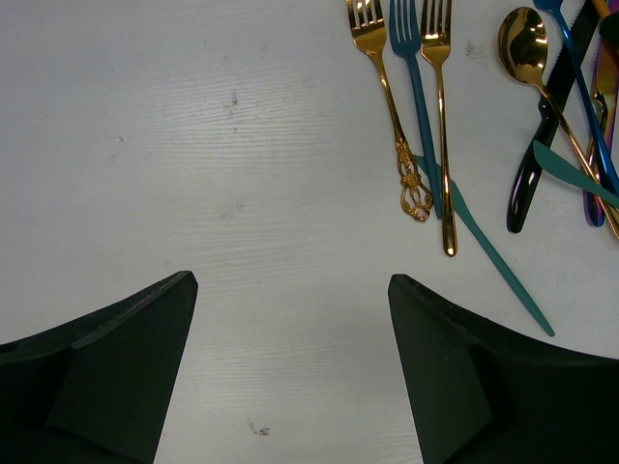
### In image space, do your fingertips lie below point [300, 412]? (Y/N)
N

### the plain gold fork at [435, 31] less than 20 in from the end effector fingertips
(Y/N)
Y

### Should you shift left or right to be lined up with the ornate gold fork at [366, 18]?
right

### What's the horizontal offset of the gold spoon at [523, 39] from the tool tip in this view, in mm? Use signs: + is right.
166

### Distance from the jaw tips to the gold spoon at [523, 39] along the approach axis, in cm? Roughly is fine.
21

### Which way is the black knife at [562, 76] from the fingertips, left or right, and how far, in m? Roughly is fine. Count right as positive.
0.21

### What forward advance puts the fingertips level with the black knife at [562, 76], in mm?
203

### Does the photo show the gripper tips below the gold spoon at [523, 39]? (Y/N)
Y

